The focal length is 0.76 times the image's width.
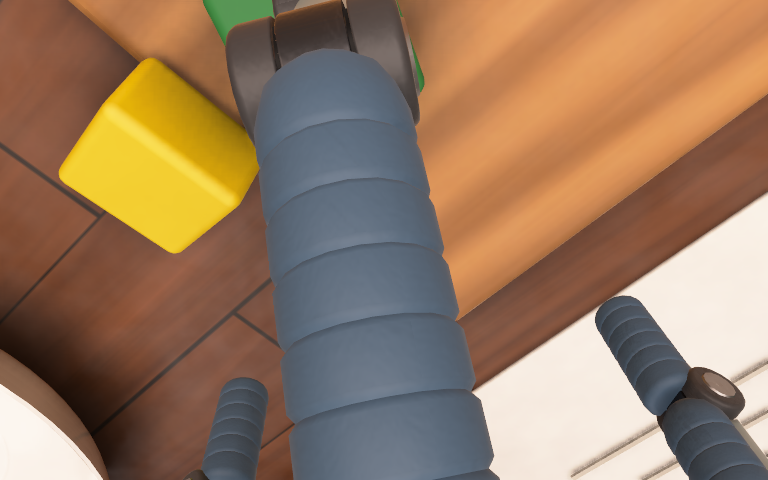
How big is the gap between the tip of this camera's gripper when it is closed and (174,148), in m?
0.139

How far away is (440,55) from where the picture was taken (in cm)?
28.7

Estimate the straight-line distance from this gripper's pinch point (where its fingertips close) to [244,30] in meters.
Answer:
0.121

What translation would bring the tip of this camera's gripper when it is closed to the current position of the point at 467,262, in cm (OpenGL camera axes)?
(4.3, -0.6, -17.4)

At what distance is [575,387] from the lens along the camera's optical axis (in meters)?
0.437

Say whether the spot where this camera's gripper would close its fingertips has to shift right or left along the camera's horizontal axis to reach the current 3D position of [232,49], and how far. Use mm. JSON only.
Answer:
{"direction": "left", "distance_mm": 21}

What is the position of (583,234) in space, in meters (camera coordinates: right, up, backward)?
(0.126, 0.003, -0.373)

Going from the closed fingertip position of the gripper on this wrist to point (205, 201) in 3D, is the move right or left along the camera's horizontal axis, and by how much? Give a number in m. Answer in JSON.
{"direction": "left", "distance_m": 0.090}

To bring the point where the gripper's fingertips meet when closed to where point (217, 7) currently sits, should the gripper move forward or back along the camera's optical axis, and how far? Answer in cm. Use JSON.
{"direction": "forward", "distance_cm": 5.3}

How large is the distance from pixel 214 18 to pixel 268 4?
0.022 metres

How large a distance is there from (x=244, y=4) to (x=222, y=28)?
0.043ft

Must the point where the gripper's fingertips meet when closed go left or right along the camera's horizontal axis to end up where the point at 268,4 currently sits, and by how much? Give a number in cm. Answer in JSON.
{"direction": "left", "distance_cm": 5.1}

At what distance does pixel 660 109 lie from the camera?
0.308 meters

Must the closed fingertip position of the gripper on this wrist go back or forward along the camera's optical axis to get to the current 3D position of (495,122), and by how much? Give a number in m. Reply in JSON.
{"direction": "forward", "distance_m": 0.131}

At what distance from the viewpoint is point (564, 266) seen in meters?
0.385

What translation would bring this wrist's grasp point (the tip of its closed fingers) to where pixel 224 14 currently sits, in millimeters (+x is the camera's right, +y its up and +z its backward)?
(-69, 95, -54)

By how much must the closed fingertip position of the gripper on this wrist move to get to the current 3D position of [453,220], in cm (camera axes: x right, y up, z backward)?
(3.3, 1.8, -15.9)

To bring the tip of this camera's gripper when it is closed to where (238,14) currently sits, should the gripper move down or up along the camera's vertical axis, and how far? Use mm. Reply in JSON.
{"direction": "up", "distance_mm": 95}

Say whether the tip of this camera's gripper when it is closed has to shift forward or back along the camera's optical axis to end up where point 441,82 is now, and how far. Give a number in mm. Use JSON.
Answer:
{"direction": "forward", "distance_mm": 118}
